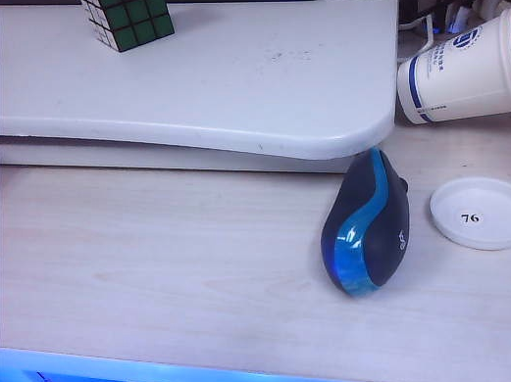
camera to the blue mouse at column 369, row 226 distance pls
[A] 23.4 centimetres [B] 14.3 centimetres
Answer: A
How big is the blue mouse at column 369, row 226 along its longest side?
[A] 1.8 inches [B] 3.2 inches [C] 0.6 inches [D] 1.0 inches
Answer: B
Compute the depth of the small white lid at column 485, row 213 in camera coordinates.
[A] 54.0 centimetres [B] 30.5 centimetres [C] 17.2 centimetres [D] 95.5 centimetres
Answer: B
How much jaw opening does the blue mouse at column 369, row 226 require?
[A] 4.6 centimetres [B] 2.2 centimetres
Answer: A
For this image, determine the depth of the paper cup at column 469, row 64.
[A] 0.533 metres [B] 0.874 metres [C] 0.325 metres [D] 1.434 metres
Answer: C
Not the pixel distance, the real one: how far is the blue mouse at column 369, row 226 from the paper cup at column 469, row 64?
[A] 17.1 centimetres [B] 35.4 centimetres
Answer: A
